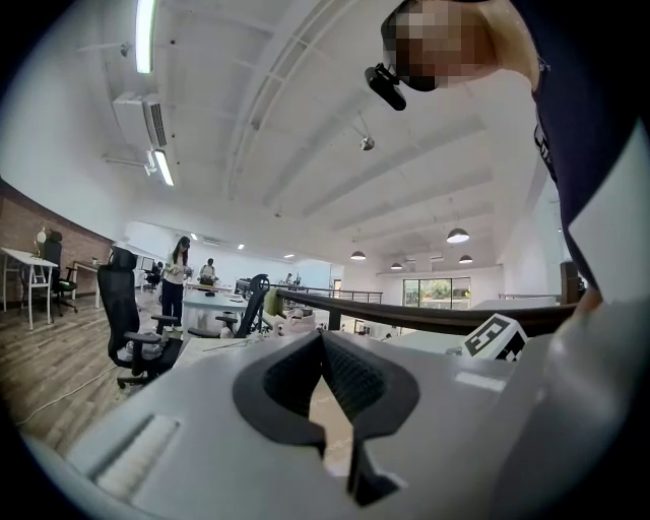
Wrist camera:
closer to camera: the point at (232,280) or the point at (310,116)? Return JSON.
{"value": "point at (310,116)"}
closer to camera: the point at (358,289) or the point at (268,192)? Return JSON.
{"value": "point at (268,192)"}
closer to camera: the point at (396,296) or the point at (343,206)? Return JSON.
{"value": "point at (343,206)"}
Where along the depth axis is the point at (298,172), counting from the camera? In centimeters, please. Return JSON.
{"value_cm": 332}
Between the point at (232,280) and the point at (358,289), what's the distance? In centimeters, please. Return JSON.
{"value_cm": 483}
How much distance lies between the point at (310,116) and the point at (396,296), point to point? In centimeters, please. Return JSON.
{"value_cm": 644}
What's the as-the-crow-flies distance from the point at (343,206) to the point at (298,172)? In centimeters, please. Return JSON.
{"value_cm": 198}
